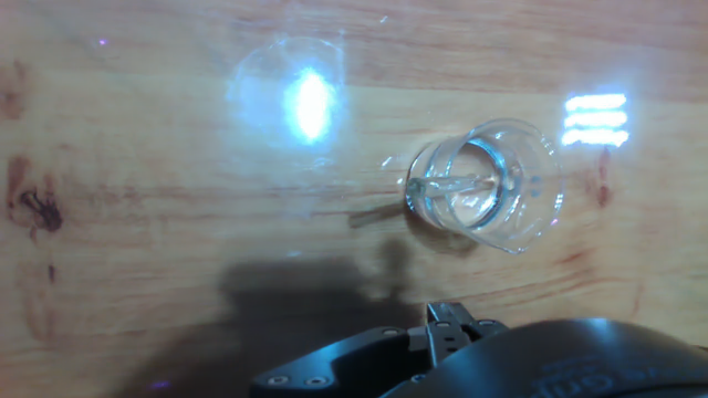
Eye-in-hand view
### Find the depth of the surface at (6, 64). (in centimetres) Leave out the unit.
35.5

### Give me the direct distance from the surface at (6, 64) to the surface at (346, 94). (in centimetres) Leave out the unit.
24.4

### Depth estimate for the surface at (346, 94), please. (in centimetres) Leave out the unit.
39.5

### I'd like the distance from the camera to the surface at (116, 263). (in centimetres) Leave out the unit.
37.3

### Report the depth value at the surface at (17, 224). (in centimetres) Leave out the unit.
36.1

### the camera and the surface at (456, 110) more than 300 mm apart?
yes

